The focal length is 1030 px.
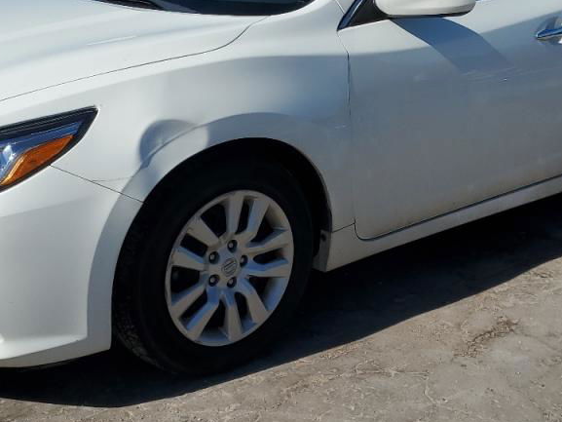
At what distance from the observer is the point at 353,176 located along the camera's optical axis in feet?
11.6

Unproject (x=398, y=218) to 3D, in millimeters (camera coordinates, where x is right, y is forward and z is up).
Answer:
(427, 3758, -26)

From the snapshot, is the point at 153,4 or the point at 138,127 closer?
the point at 138,127

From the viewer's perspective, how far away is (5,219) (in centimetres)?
283

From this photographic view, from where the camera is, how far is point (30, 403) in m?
3.28

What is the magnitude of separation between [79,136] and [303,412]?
1.09m

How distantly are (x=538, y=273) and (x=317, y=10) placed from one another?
5.13 feet

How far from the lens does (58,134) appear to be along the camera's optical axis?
291 centimetres

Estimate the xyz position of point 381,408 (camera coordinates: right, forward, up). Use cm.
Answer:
(31, 325, -61)

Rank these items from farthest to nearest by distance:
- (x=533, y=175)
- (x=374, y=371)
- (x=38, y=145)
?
(x=533, y=175) → (x=374, y=371) → (x=38, y=145)

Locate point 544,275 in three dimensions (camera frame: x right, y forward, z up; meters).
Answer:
(1.08, 4.27, -0.26)

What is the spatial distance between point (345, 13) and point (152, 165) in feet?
3.12

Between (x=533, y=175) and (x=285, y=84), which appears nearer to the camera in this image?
(x=285, y=84)

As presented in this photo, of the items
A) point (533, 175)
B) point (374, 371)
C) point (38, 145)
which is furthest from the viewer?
point (533, 175)

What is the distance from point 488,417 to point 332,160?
95cm

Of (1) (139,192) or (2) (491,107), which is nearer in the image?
(1) (139,192)

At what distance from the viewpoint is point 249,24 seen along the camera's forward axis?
132 inches

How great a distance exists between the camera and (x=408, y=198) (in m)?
3.74

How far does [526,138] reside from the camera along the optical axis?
407 cm

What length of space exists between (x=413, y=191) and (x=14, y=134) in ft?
4.95

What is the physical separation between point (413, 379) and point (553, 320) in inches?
29.1

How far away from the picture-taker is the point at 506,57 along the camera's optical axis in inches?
153

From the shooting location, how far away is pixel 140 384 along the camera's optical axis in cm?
339
